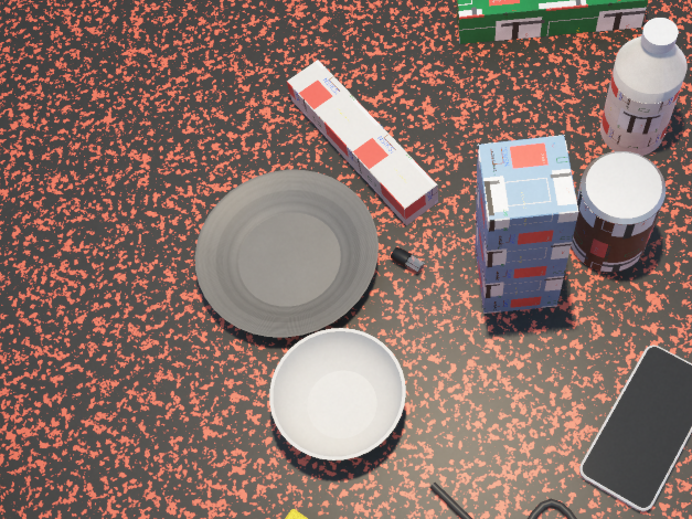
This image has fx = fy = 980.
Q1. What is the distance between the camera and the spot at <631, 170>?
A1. 33.9 inches

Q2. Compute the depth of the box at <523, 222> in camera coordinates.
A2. 30.2 inches

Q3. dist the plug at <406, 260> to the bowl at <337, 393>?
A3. 5.8 inches

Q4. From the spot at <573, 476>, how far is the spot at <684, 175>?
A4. 13.0 inches

